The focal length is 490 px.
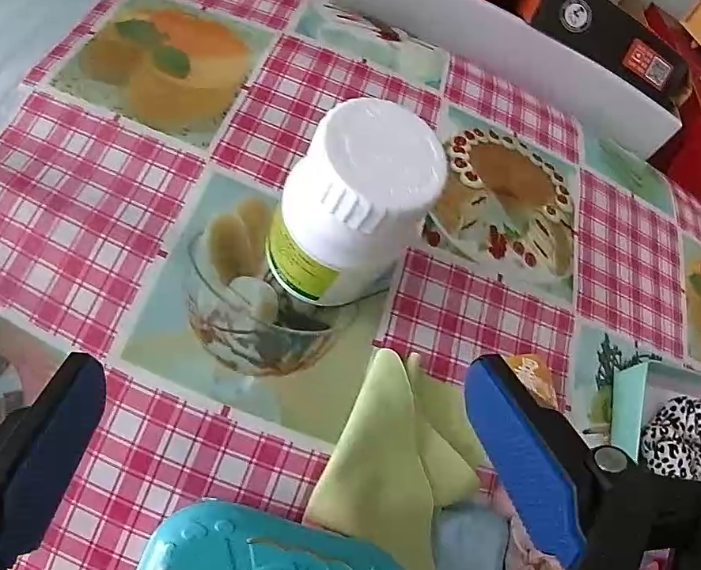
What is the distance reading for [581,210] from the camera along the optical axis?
32.9 cm

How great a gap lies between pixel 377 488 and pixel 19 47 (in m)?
0.338

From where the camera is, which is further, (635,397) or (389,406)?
(635,397)

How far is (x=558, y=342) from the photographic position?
0.929 feet

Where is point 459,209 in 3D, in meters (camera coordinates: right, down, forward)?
(0.068, -0.046, 0.296)

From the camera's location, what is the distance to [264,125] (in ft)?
0.907

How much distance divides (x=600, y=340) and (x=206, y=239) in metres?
0.254

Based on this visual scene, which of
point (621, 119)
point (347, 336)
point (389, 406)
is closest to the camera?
point (389, 406)

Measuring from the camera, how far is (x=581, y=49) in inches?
14.16

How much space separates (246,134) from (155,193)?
66 millimetres

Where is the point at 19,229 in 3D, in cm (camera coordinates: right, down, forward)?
(-16.8, -2.4, 20.5)

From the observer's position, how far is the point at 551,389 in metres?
0.250

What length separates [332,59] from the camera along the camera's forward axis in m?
0.309

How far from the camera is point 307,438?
0.725ft

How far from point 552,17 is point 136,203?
14.08 inches

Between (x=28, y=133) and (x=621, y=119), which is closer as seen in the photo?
(x=28, y=133)

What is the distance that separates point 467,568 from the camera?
7.74 inches

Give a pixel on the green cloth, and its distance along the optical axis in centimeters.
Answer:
(387, 482), 19.9 centimeters
